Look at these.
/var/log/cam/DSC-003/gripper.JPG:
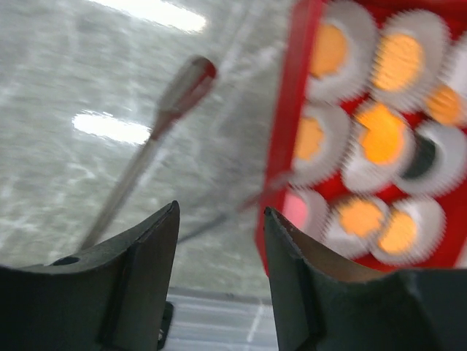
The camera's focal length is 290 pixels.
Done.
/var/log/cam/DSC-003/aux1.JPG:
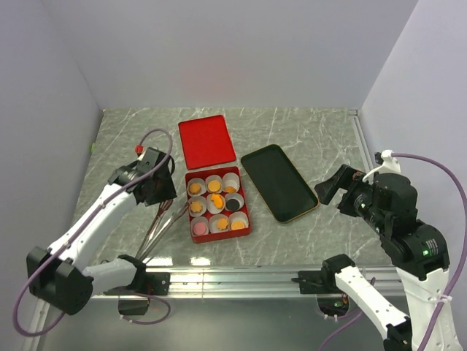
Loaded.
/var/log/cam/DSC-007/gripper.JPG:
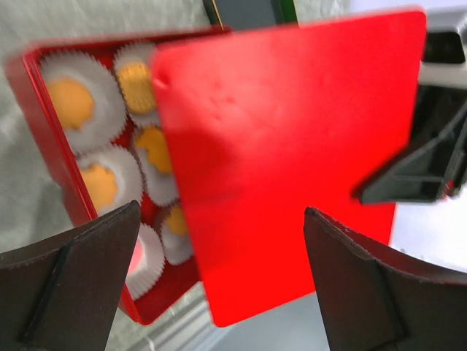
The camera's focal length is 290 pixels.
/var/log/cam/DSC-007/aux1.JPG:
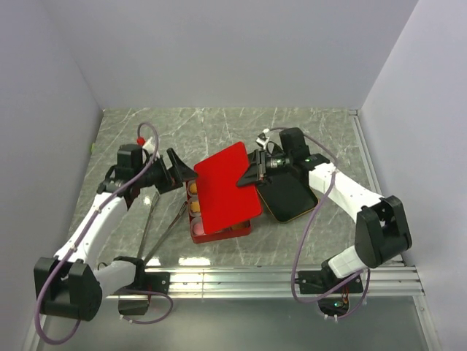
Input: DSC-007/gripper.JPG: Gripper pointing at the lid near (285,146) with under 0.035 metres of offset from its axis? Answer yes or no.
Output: No
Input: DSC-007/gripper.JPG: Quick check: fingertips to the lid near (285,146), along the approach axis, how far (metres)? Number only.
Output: 0.069
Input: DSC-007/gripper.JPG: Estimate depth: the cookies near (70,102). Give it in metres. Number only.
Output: 0.226
